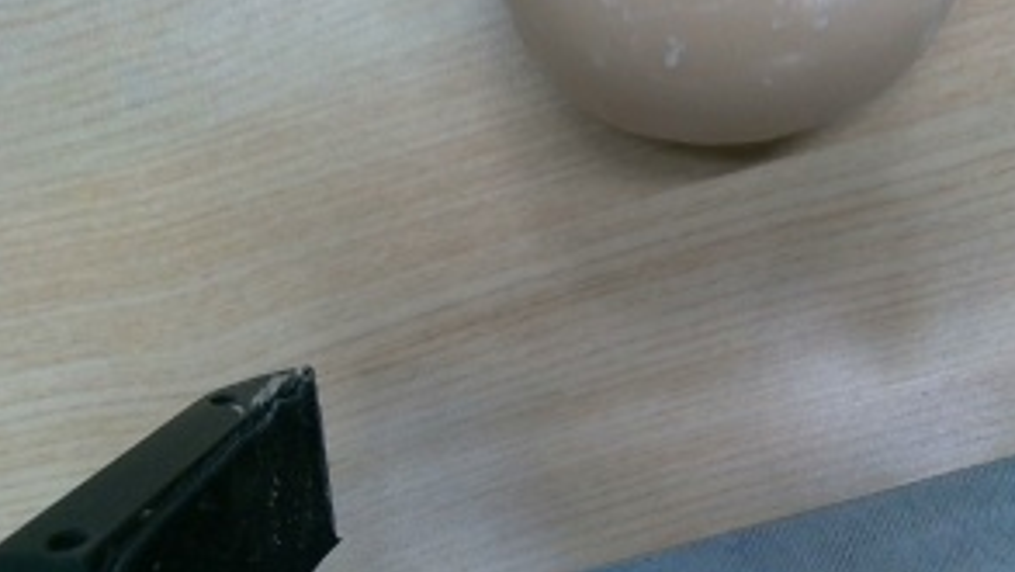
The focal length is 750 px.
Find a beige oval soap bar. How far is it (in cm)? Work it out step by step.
Location: (704, 53)
Opposite edges: (538, 55), (916, 55)
Size in the image = 916 − 538 = 378 px
True size ≈ 4.2 cm
Depth = focal length × true size / size in the image = 750 × 4.2 / 378 = 8.3 cm
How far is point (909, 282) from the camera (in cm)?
11.1
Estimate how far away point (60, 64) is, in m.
0.10
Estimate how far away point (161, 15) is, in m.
0.10
